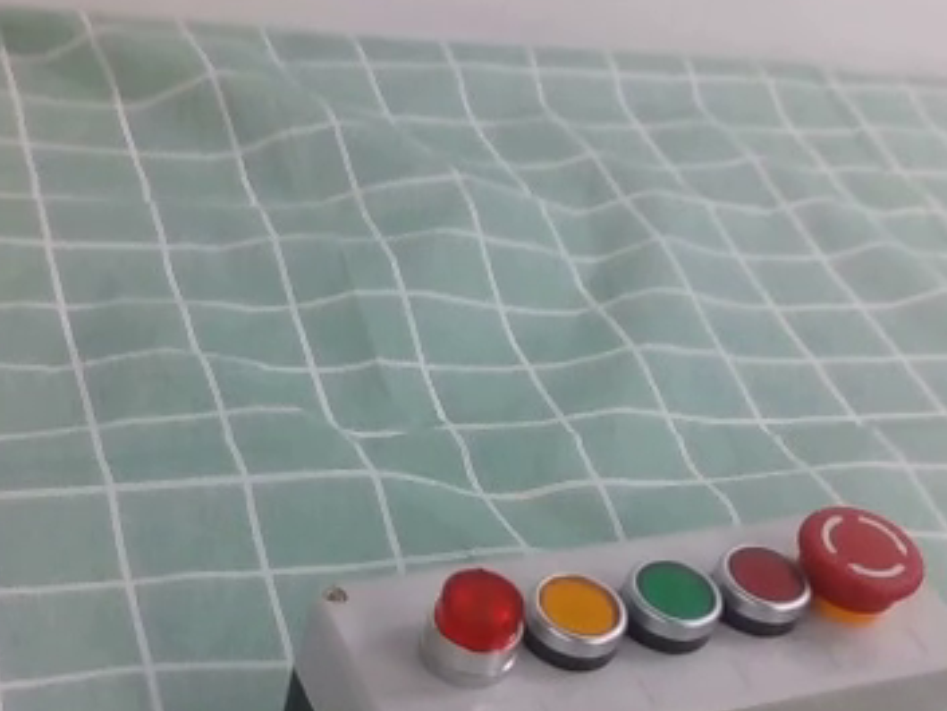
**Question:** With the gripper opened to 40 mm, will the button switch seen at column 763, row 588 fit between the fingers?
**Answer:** Yes

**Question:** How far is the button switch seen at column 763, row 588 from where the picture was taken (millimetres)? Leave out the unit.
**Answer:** 485

